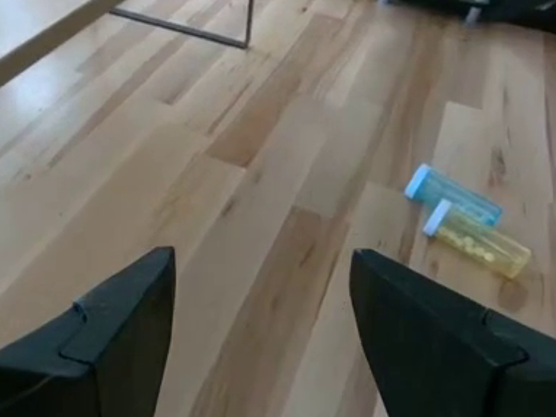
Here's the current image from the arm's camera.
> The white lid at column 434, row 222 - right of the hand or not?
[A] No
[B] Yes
[B] Yes
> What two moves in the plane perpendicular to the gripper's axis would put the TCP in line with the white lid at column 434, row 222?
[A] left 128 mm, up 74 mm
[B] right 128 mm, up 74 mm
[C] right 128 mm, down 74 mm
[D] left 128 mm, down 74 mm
[C] right 128 mm, down 74 mm
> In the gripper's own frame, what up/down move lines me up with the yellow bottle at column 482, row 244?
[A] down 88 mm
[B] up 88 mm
[A] down 88 mm
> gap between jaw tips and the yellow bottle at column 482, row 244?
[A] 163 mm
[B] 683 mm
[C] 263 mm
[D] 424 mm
[C] 263 mm
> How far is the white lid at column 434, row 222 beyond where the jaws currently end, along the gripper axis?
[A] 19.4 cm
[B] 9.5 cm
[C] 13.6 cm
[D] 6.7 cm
[A] 19.4 cm
